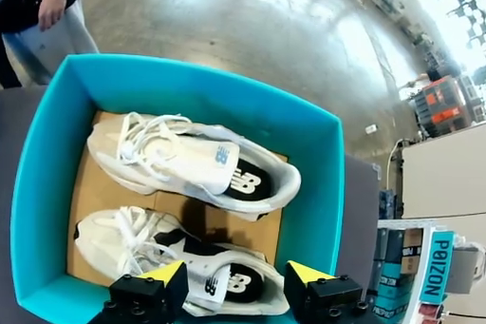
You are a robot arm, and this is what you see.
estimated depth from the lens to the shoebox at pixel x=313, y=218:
25.6 centimetres
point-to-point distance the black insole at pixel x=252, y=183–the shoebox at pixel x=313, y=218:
9.7 centimetres
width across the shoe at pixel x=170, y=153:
8.2 centimetres
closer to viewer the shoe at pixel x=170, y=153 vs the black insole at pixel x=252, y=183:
the shoe
